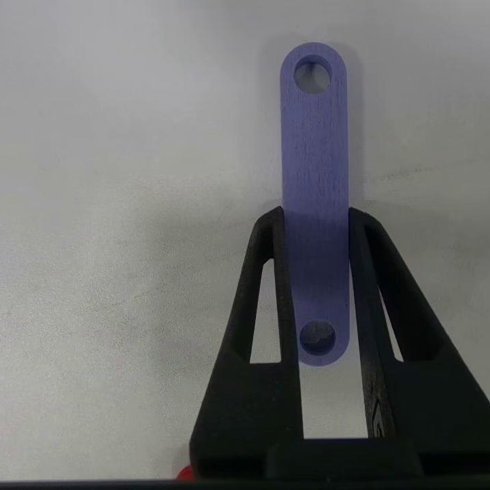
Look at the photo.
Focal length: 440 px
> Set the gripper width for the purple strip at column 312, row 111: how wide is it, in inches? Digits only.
0.7
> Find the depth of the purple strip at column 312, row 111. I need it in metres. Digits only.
0.112
